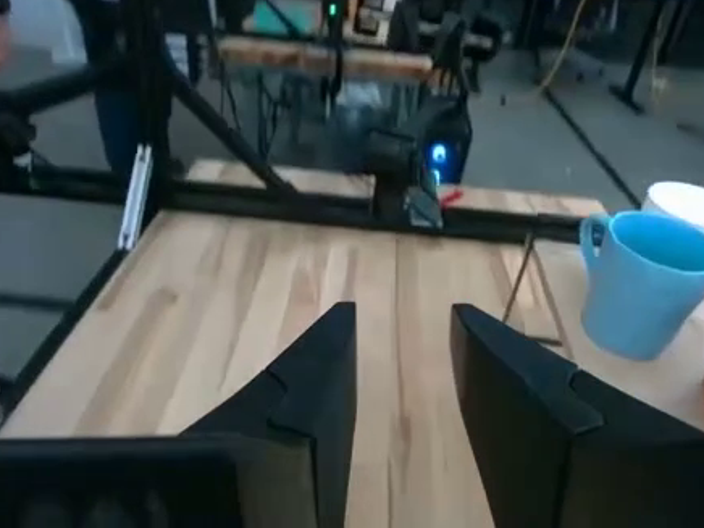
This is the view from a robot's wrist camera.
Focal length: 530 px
To line the gripper up with the cup near (654, 268), it needs to move 19.6 cm to the right.
The cup near (654, 268) is at a depth of 37.4 cm.
